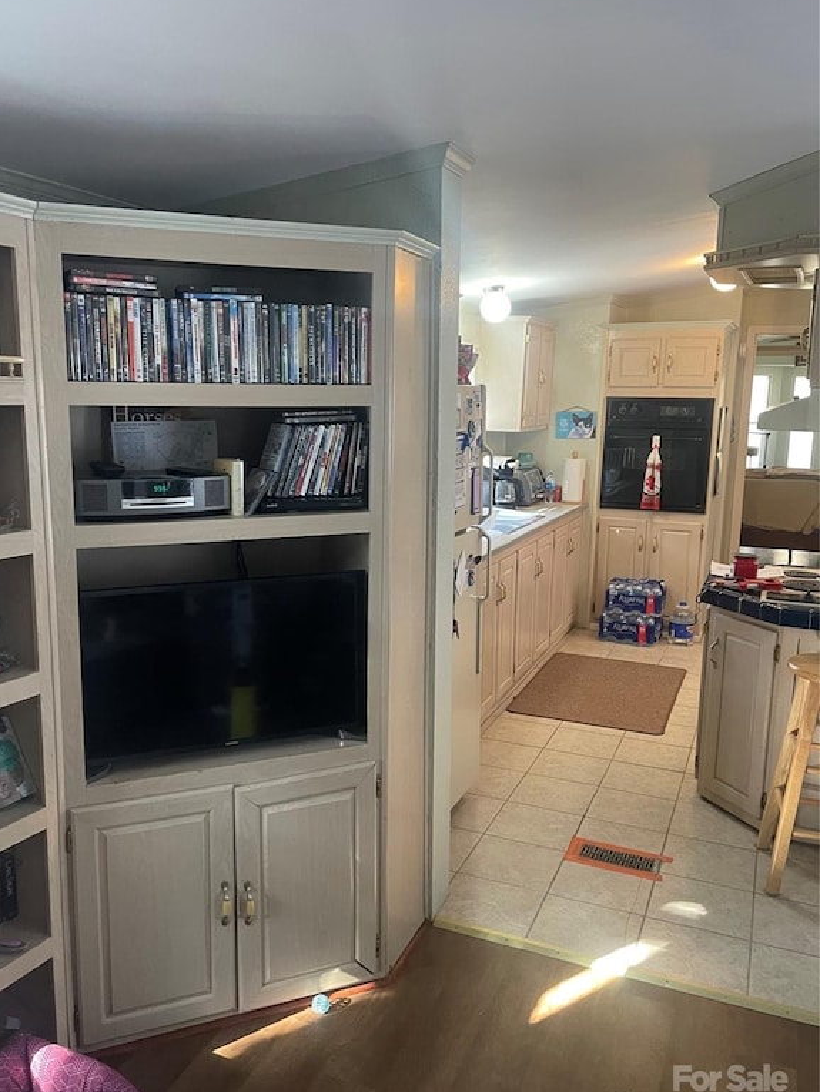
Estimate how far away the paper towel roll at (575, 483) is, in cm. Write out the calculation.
Endpoints: (576, 456), (571, 504)
True size ≈ 34.2 cm
Size in pixels = √((576 - 571)² + (504 - 456)²) = 48 px
Focal length ≈ 860 px
Depth = focal length × true size / size in pixels = 860 × 34.2 / 48 = 612.8 cm
